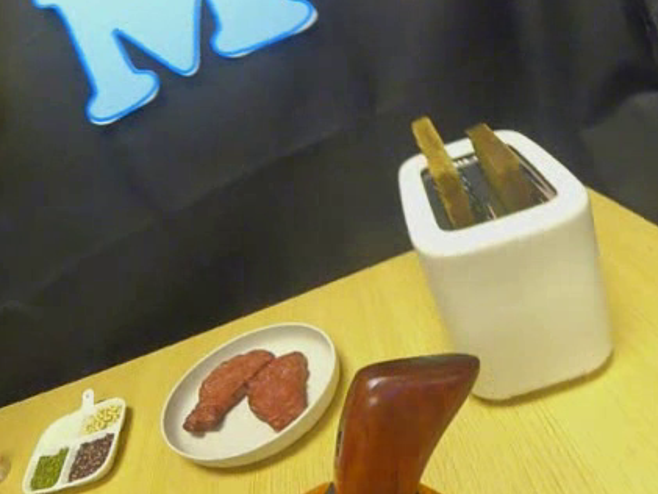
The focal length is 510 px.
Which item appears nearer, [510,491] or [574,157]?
[510,491]

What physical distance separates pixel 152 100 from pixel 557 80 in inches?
25.08

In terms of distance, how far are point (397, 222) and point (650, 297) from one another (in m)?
0.46

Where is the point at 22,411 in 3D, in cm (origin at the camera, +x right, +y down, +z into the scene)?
(-52.3, 29.9, 68.8)

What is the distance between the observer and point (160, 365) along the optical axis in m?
0.64

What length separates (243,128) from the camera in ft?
2.33

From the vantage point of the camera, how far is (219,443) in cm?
44.4

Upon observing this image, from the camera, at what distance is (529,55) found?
72.2 cm

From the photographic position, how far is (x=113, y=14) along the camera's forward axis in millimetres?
619

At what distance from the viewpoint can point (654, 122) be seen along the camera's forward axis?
2.220 feet

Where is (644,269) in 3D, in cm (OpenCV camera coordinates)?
(30.3, 2.1, 41.6)

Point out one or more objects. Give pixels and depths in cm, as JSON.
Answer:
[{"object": "wooden spoon", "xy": [388, 472], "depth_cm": 10.0}, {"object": "small divided dish", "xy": [75, 449], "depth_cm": 52.0}, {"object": "white toaster", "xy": [510, 254], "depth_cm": 28.6}]

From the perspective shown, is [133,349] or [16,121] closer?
[16,121]

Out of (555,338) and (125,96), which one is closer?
(555,338)

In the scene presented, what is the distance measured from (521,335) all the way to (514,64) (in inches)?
23.89

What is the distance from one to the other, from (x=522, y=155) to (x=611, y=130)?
52.0 cm

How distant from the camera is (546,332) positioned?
1.028 feet

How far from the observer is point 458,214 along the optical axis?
31.3 centimetres
